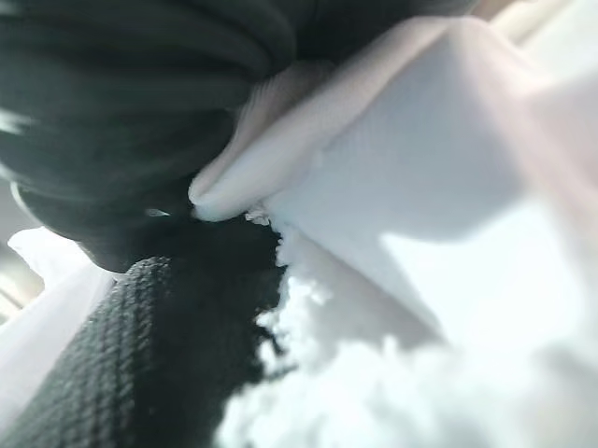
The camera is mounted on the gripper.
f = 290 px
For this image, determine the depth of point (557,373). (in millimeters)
67 mm
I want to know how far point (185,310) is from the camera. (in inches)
2.5 in
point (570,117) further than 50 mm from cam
Yes
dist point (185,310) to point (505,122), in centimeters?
8.3 cm
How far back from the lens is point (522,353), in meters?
0.070 m
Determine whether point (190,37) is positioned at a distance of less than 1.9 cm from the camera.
No
